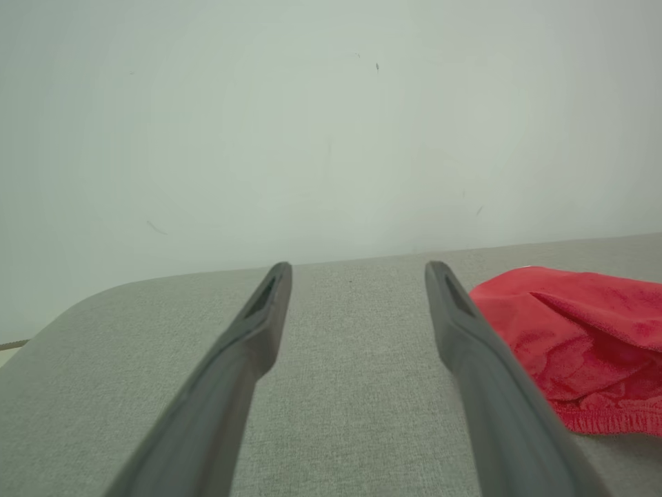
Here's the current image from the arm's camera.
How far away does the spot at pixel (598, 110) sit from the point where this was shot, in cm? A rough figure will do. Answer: 50 cm.
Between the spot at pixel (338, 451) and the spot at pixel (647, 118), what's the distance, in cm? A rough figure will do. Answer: 68 cm.
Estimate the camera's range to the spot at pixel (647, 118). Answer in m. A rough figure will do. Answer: 0.50 m.
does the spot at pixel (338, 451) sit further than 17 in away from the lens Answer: No.
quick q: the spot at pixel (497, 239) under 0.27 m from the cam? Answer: No.
